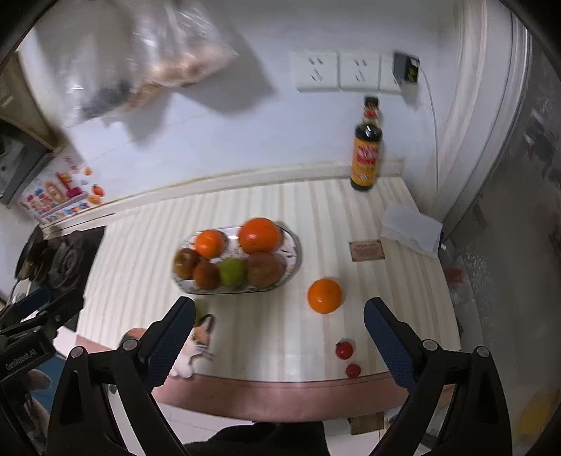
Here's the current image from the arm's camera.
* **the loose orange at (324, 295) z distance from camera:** 35.0 cm.
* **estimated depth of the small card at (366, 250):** 43.5 cm.
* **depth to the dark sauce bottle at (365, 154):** 42.9 cm.
